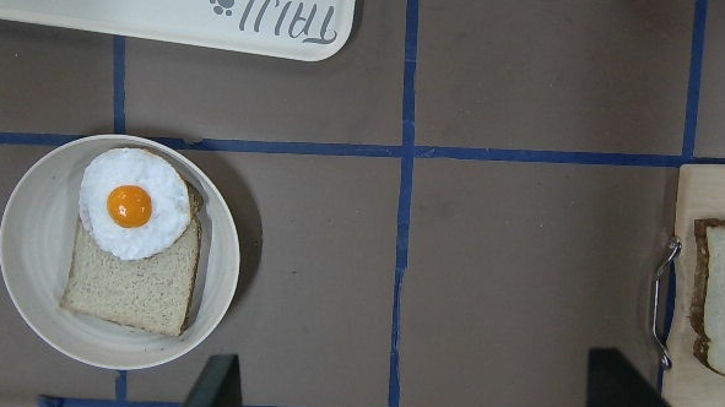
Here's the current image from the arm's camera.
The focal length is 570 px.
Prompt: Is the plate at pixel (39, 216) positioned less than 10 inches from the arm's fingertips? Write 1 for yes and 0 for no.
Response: 0

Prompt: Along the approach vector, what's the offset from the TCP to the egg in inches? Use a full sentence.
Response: Along the gripper's pointing direction, the egg lies ahead of the fingertips by 11.8 inches.

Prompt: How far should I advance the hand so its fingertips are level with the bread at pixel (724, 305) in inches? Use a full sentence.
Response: Along the tool axis, the bread at pixel (724, 305) sits beyond the tool tip by 11.7 inches.

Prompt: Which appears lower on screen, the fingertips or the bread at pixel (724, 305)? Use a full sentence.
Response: In the image, the fingertips appear lower than the bread at pixel (724, 305).

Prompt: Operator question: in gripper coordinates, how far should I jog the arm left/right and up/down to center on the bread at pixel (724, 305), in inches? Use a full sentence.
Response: Move the gripper 11.0 inches to the right and 3.8 inches down.

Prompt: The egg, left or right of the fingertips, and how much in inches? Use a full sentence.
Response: I need to move sideways to line up with the egg, and the move is 7.9 inches to the left.

